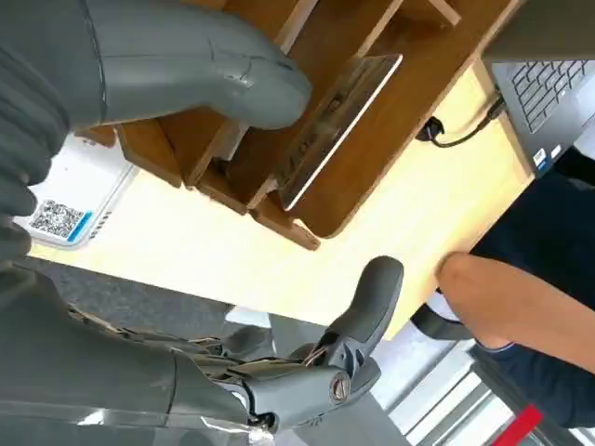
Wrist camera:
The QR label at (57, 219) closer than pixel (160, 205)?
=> Yes
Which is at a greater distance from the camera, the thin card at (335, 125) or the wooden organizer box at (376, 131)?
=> The wooden organizer box is farther.
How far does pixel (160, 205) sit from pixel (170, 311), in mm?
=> That's roughly 1221 mm.
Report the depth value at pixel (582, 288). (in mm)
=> The depth is 580 mm.
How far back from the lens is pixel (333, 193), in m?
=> Around 0.167 m.
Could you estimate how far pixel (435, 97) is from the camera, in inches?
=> The depth is 5.8 in.
